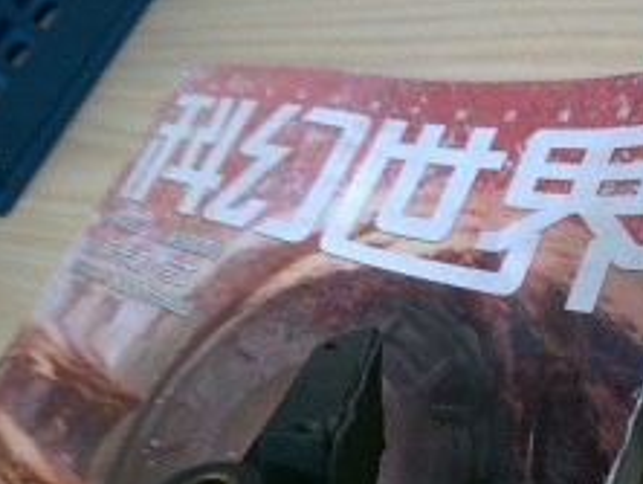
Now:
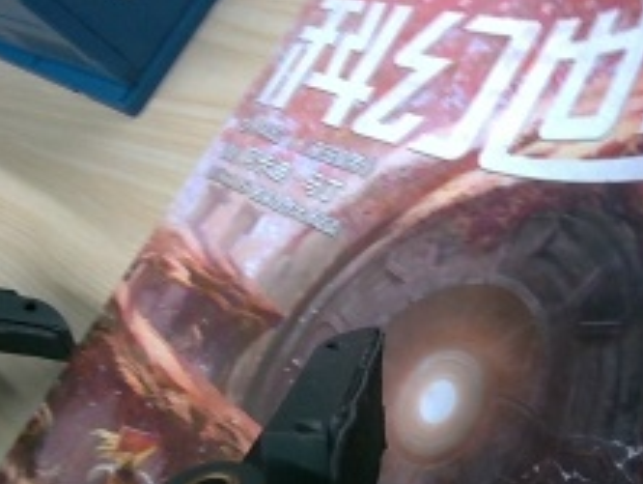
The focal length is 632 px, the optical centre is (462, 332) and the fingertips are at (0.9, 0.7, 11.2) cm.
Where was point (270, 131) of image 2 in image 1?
[130, 224]
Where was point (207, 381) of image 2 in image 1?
[69, 471]
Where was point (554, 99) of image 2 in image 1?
[388, 194]
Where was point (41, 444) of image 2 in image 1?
out of view
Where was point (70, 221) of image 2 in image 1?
out of view
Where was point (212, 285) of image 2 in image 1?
[75, 376]
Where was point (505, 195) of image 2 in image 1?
[347, 279]
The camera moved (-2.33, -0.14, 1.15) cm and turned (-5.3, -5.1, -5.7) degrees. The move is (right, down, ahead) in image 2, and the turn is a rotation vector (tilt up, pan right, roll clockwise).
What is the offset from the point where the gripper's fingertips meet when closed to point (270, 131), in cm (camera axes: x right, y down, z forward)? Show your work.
In image 1: (130, 224)
Lens distortion: small
Corrected for the turn = (130, 224) rotated by (5.3, 5.1, 5.7) degrees = (207, 139)
Disparity in x = 207 - 270 = -63 px
Pixels from centre = 207 - 462 = -255 px
Depth = (focal length · move right - pixels from centre · move ahead) / disparity = (632 · (-2.33) - (-255) · 1.15) / (-63) = (-1472.56 - (-293.25)) / (-63) = -1179.31 / (-63) = 18.7 cm
Right of the camera = (x - centre x) · depth / focal length = (270 - 462) · 18.7 / 632 = -5.7 cm
Down from the camera = (y - centre y) · depth / focal length = (131 - 332) · 18.7 / 632 = -5.9 cm
Offset = (right, down, depth) - fingertips = (-5.7, -5.9, 18.7) - (0.9, 0.7, 11.2) = (-6.6, -6.6, 7.5) cm
Would closing now pinch that exact spot? no
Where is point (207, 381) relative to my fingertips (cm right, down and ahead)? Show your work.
In image 1: (69, 471)
Lens distortion: small
Corrected for the turn = (69, 471) rotated by (5.3, 5.1, 5.7) degrees = (139, 371)
Disparity in x = 139 - 207 = -68 px
Pixels from centre = 139 - 462 = -323 px
Depth = (focal length · move right - pixels from centre · move ahead) / disparity = (632 · (-2.33) - (-323) · 1.15) / (-68) = (-1472.56 - (-371.45)) / (-68) = -1101.11 / (-68) = 16.2 cm
Right of the camera = (x - centre x) · depth / focal length = (207 - 462) · 16.2 / 632 = -6.5 cm
Down from the camera = (y - centre y) · depth / focal length = (381 - 332) · 16.2 / 632 = 1.3 cm
Offset = (right, down, depth) - fingertips = (-6.5, 1.3, 16.2) - (0.9, 0.7, 11.2) = (-7.4, 0.6, 5.0) cm
Would closing now pinch that exact spot? no
